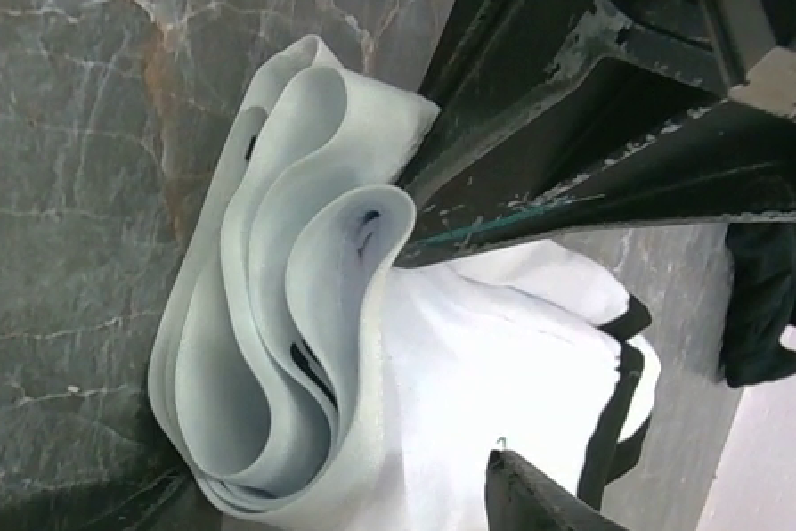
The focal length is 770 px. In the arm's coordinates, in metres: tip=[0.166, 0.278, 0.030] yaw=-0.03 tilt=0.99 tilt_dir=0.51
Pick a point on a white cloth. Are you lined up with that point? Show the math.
White cloth: pixel (348, 371)
Where the gripper would land if lowered vertically: (259, 428)
Gap right in the image ≈ -0.012 m (measured parallel to the ground, though from here the point appears right of the landing spot)
Gap up in the image ≈ 0.027 m
Image right, in the arm's axes = (cos(yaw), sin(yaw)) = (cos(-0.03), sin(-0.03)) = (1.000, -0.030)
Image up, in the arm's axes = (-sin(yaw), cos(yaw)) = (0.030, 1.000)
Move = gap right · image right + gap up · image up = -0.012 · (1.000, -0.030) + 0.027 · (0.030, 1.000) = (-0.011, 0.027) m
New position = tip + move = (0.166, 0.278) + (-0.011, 0.027) = (0.155, 0.305) m
Distance to move = √((-0.011)² + 0.027²) = 0.029 m
Lined up (within 0.02 m)? 0.029 ≥ 0.02, so no
